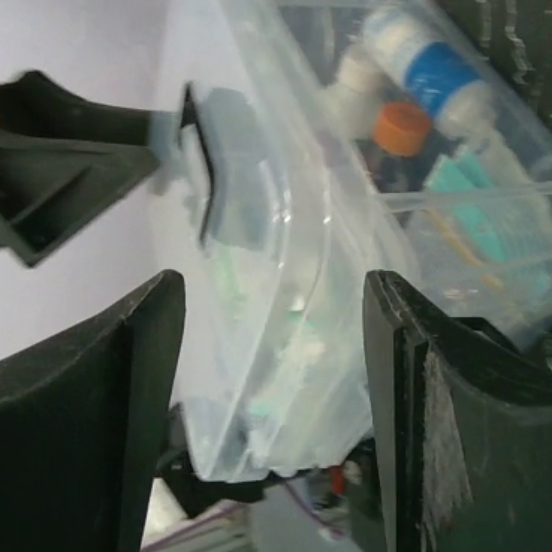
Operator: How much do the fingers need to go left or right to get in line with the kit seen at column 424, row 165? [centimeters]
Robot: 7.0cm to the right
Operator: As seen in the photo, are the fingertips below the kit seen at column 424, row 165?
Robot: yes
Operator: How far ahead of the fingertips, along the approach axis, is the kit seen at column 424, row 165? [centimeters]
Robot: 12.3cm
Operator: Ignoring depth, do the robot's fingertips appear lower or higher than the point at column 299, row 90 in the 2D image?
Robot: lower
